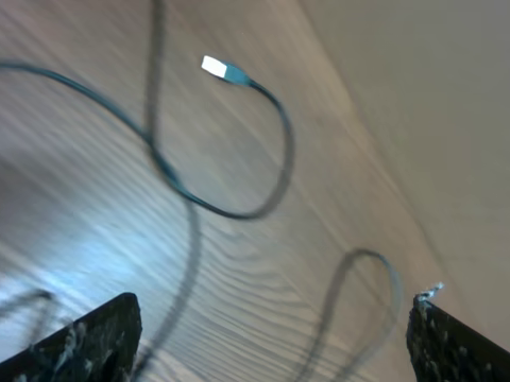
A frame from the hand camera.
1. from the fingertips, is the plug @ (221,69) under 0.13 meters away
No
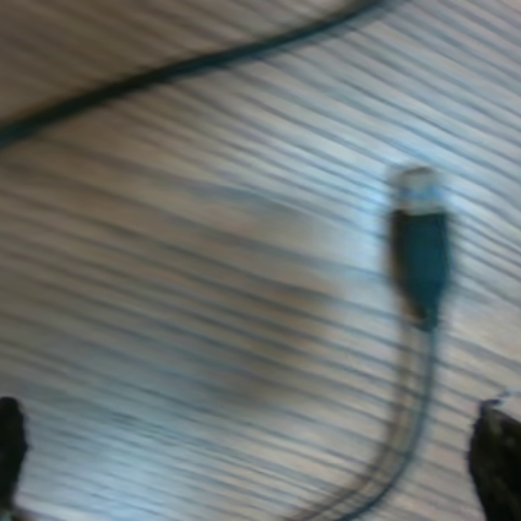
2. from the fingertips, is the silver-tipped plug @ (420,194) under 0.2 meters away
Yes
